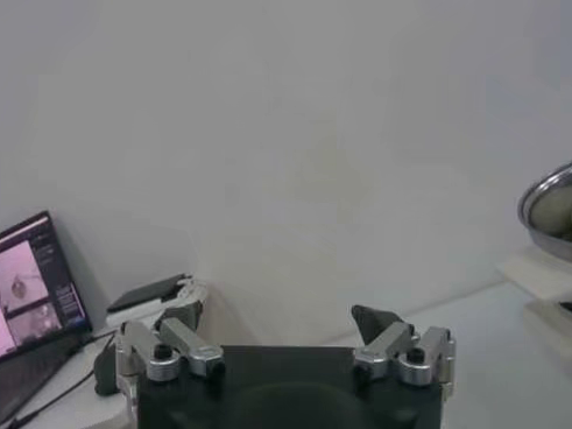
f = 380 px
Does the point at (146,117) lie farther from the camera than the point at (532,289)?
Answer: yes
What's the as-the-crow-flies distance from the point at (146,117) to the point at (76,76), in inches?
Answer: ~5.9 inches
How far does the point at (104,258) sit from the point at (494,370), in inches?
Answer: ~27.2 inches
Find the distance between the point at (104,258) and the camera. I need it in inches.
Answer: ~29.4 inches
